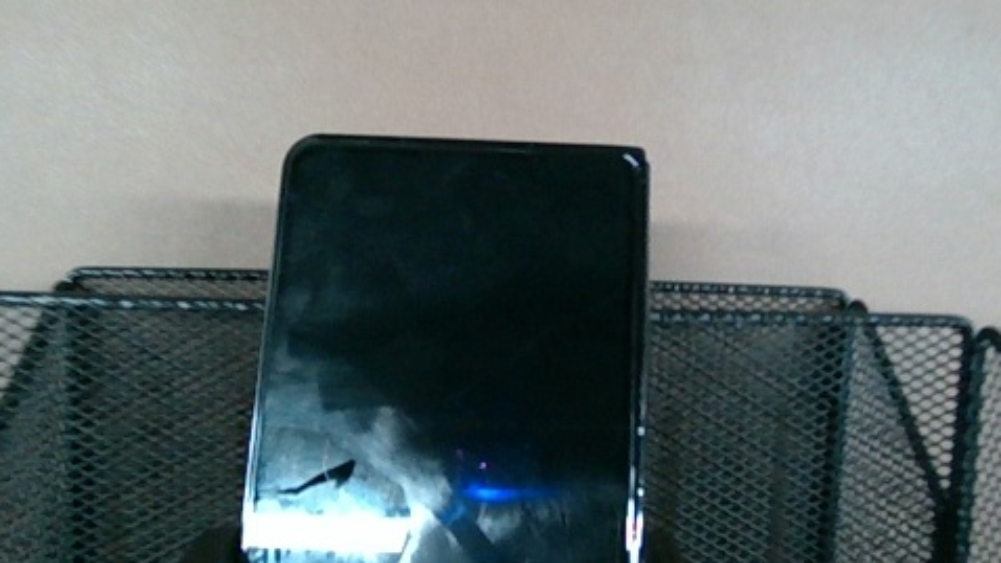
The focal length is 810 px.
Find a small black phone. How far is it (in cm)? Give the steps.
Pixel: (442, 513)
Edge pixels: (251, 447), (634, 457)
Size in the image = √((634 − 251)² + (457 − 447)²) = 383 px
Real size ≈ 6.8 cm
Depth = focal length × real size ÷ size in the image = 810 × 6.8 ÷ 383 = 14.4 cm
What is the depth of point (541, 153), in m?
0.152
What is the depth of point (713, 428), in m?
0.262
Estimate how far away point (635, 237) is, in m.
0.149
